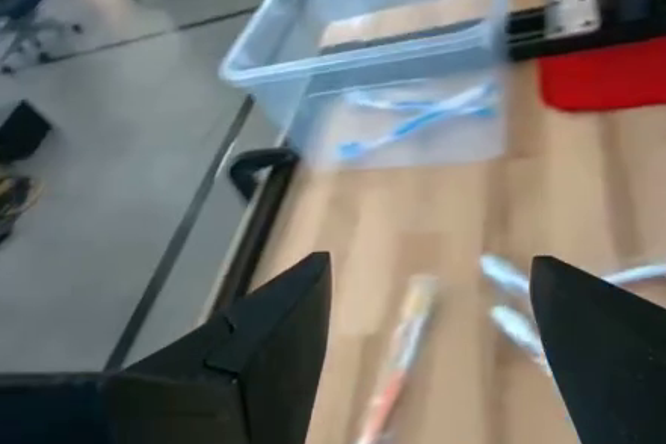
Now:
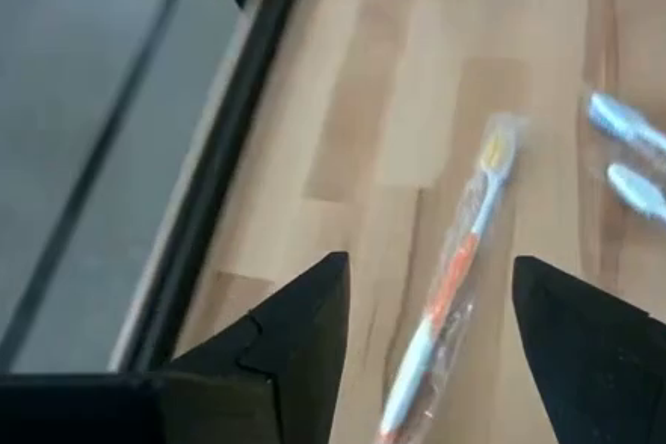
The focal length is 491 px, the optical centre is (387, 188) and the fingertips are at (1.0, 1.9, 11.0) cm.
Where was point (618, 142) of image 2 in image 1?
[502, 290]
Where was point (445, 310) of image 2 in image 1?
[381, 423]
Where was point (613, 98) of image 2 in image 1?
[501, 257]
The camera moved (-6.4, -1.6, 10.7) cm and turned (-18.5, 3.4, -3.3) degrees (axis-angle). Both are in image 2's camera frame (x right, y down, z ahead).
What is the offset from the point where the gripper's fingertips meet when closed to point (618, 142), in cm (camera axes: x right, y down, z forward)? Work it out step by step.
In image 1: (502, 290)
Lens distortion: small
With the camera's turn undone = (502, 290) rotated by (18.5, -3.4, 3.3) degrees = (469, 135)
Shift in x = 469 - 618 = -149 px
Pixels from centre = 469 - 387 = 82 px
Depth = (focal length * move right - pixels from centre * move ahead) / shift = (491 * (-6.4) - 82 * 10.7) / (-149) = (-3142.4 - 877.4) / (-149) = -4019.8 / (-149) = 27.0 cm
Right of the camera = (x - centre x) * depth / focal length = (618 - 387) * 27.0 / 491 = 12.7 cm
Down from the camera = (y - centre y) * depth / focal length = (142 - 188) * 27.0 / 491 = -2.5 cm
From the fingertips = (right, down, depth) - fingertips = (12.7, -2.5, 27.0) - (1.0, 1.9, 11.0) = (11.7, -4.4, 16.0) cm
Would closing now pinch that exact spot? no
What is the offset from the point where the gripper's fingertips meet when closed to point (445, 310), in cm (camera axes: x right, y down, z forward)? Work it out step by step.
In image 1: (381, 423)
Lens distortion: small
With the camera's turn undone = (381, 423) rotated by (18.5, -3.4, 3.3) degrees = (345, 248)
Shift in x = 345 - 445 = -100 px
Pixels from centre = 345 - 387 = -42 px
Depth = (focal length * move right - pixels from centre * move ahead) / shift = (491 * (-6.4) - (-42) * 10.7) / (-100) = (-3142.4 - (-449.4)) / (-100) = -2693 / (-100) = 26.9 cm
Right of the camera = (x - centre x) * depth / focal length = (445 - 387) * 26.9 / 491 = 3.2 cm
Down from the camera = (y - centre y) * depth / focal length = (310 - 188) * 26.9 / 491 = 6.7 cm
From the fingertips = (right, down, depth) - fingertips = (3.2, 6.7, 26.9) - (1.0, 1.9, 11.0) = (2.2, 4.8, 15.9) cm
Would closing now pinch that exact spot? no
